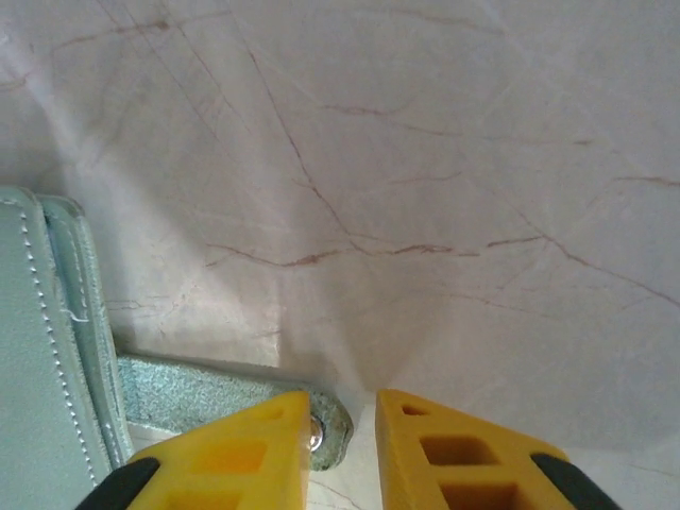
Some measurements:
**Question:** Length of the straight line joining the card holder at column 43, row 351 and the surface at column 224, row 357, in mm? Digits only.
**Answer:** 41

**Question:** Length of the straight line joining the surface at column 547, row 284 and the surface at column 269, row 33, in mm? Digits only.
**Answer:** 71

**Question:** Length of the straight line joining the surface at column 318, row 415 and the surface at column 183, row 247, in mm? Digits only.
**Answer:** 51

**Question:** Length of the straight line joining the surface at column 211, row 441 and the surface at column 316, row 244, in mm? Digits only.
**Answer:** 42

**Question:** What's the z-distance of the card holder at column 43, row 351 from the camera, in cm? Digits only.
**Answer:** 9.5

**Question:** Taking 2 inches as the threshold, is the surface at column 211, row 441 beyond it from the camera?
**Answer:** Yes.

